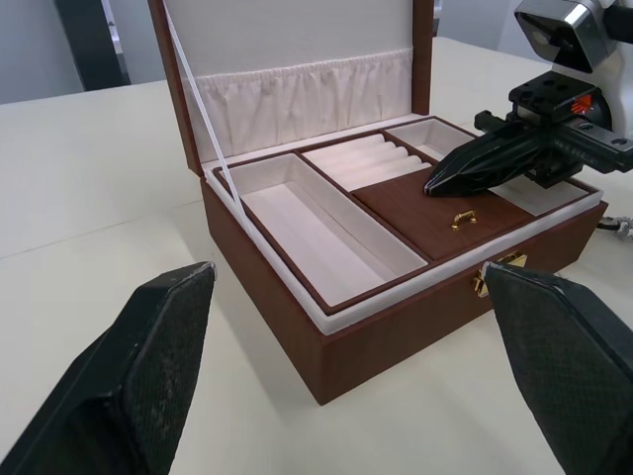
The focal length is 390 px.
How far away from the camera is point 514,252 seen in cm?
21.7

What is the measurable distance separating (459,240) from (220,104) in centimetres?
19.3

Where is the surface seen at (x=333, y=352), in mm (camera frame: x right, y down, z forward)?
(8, 53, 175)

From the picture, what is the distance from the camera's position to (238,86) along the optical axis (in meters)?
0.287

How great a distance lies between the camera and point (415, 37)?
354mm

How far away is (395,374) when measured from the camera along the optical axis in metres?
0.213

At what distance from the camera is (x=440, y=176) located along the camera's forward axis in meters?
0.242

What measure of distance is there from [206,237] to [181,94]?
4.33 inches

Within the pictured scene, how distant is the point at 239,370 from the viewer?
0.215m

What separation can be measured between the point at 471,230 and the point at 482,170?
4.0 centimetres

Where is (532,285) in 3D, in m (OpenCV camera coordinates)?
(0.045, 0.010, 0.081)

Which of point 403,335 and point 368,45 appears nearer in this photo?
point 403,335

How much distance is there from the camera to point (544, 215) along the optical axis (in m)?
0.229

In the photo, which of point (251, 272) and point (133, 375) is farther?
point (251, 272)

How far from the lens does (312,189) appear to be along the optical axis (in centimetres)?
28.6

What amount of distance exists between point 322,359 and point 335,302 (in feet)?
0.126

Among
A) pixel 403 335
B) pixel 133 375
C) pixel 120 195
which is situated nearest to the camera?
pixel 133 375

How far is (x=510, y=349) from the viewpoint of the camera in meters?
0.089

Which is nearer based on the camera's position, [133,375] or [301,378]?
[133,375]

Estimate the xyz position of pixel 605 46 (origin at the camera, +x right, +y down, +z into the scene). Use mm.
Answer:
(152, -100, 202)

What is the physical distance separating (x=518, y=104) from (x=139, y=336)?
0.255 m

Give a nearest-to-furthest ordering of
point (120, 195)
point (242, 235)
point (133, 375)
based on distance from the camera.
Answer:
point (133, 375), point (242, 235), point (120, 195)

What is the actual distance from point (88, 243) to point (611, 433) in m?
0.332
